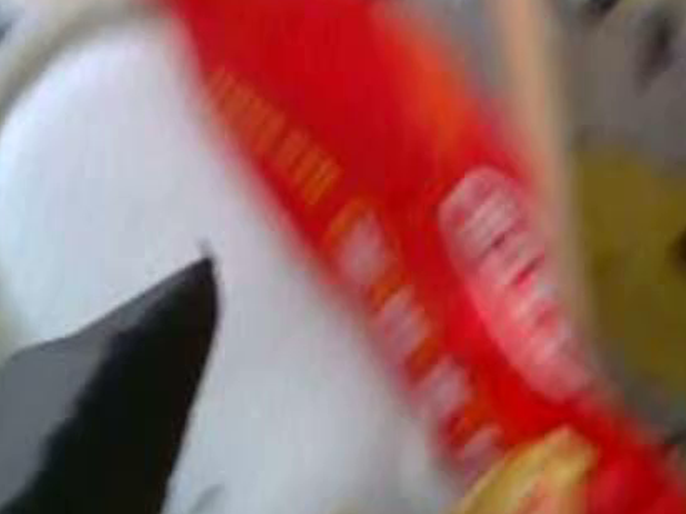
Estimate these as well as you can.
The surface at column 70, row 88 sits 176 mm from the camera.
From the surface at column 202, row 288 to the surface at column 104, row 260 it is 59 mm.
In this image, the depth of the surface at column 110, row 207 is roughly 174 mm.
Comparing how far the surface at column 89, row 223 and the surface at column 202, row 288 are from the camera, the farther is the surface at column 89, row 223.
